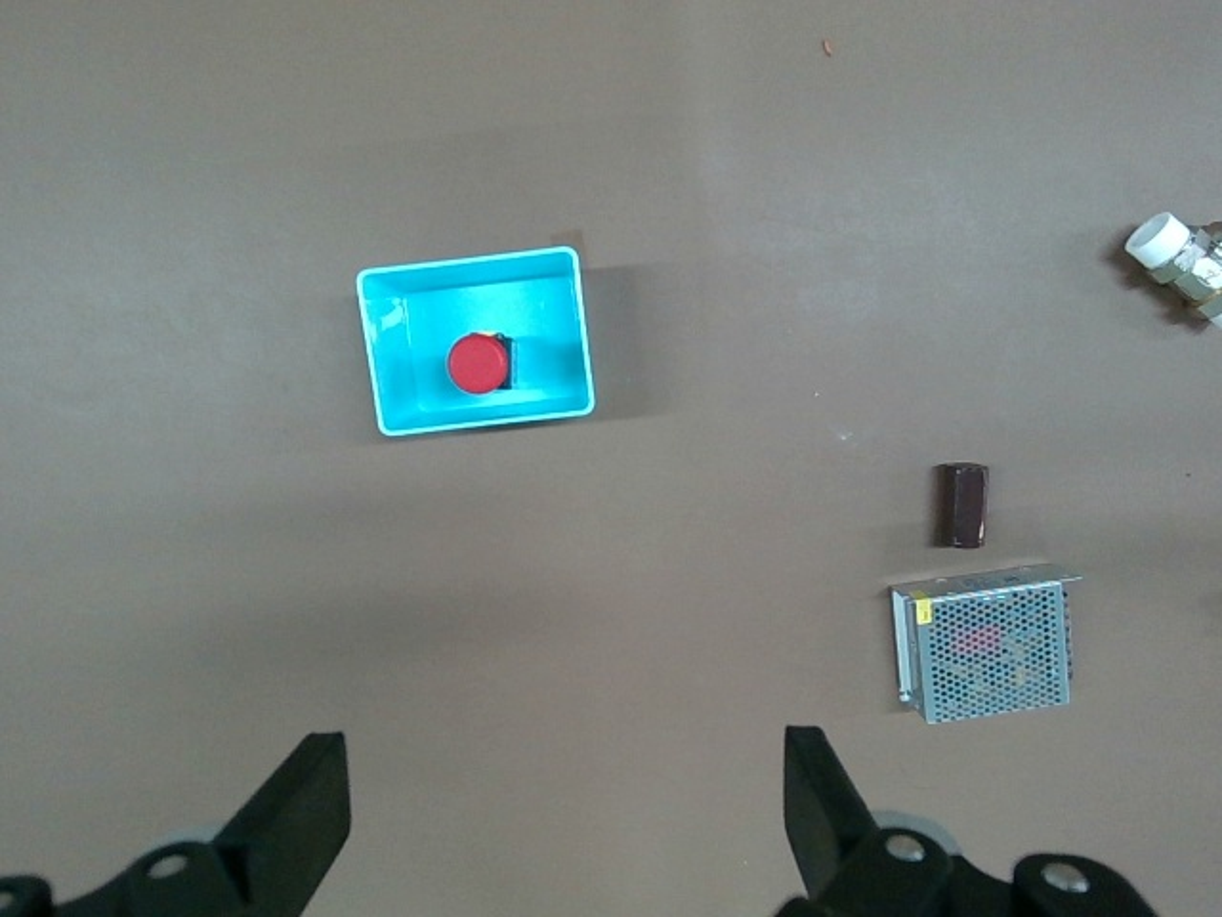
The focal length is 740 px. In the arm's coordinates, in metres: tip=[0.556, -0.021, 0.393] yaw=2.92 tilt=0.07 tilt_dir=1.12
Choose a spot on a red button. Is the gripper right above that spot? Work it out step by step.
Red button: at (478, 363)
Going straight down, the gripper lands at: (612, 467)
Offset right in the picture: about -0.082 m
Offset up in the picture: about 0.080 m
Picture right, in the arm's axes = (cos(yaw), sin(yaw)) = (cos(2.92), sin(2.92)) = (-0.976, 0.220)
Picture up, in the arm's axes = (-sin(yaw), cos(yaw)) = (-0.220, -0.976)
Move = offset right * picture right + offset up * picture up = -0.082 * (-0.976, 0.220) + 0.080 * (-0.220, -0.976) = (0.062, -0.096) m
Goal = tip + move = (0.556, -0.021) + (0.062, -0.096) = (0.618, -0.117) m
Length of the move = sqrt(0.062^2 + (-0.096)^2) = 0.114 m
Lined up (within 0.02 m)? 0.114 >= 0.02, so no
